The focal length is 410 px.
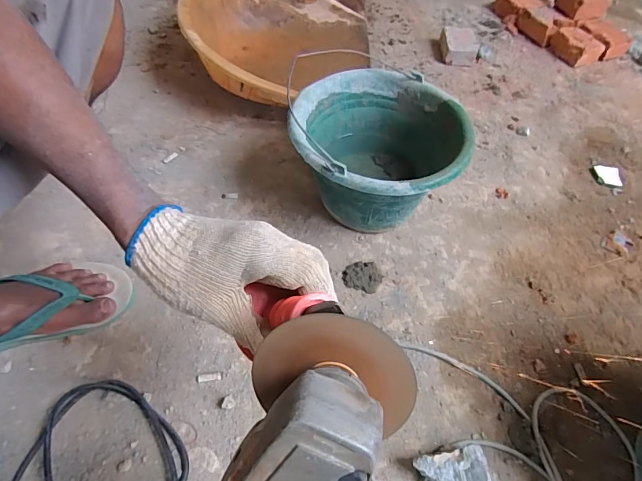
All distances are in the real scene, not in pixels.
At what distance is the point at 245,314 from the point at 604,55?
1.08 meters

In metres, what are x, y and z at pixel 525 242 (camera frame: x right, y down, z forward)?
(0.351, 0.003, 0.693)

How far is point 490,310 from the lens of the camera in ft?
2.04

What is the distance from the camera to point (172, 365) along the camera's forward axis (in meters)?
0.54

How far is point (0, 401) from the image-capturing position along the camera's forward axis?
49.4 cm

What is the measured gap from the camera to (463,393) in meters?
0.54

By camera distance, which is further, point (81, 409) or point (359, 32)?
point (359, 32)

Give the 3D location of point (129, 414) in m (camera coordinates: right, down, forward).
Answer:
(-0.235, 0.215, 0.504)

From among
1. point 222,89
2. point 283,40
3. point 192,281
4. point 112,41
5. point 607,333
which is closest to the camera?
point 192,281

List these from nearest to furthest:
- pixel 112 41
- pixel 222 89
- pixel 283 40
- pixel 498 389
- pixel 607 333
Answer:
1. pixel 112 41
2. pixel 498 389
3. pixel 607 333
4. pixel 222 89
5. pixel 283 40

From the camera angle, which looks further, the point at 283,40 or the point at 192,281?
the point at 283,40

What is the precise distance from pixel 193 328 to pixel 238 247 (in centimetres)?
34.0

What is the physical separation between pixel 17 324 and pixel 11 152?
27.5cm

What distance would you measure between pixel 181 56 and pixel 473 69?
0.65 metres

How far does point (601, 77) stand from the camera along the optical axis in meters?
0.93

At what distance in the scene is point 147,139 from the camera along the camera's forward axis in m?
0.75

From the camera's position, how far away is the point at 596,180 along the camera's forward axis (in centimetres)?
77.2

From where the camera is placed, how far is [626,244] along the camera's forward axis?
0.69 meters

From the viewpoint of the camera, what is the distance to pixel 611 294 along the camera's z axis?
0.64 metres

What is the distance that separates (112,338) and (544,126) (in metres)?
0.89

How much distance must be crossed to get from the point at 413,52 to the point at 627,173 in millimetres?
515

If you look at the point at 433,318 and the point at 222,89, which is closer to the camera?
the point at 433,318

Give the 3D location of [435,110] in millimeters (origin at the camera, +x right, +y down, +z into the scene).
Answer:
(180, -205, 634)
